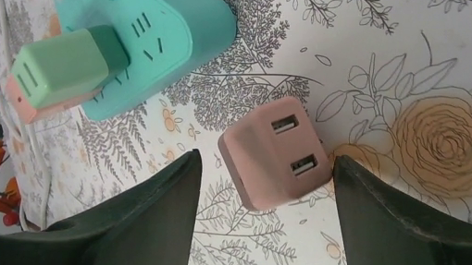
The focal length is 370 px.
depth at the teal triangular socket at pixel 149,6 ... 17.5 centimeters
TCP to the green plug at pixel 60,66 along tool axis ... 5.0 centimeters
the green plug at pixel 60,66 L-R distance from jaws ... left by 10.1 centimeters
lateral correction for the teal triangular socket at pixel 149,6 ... left
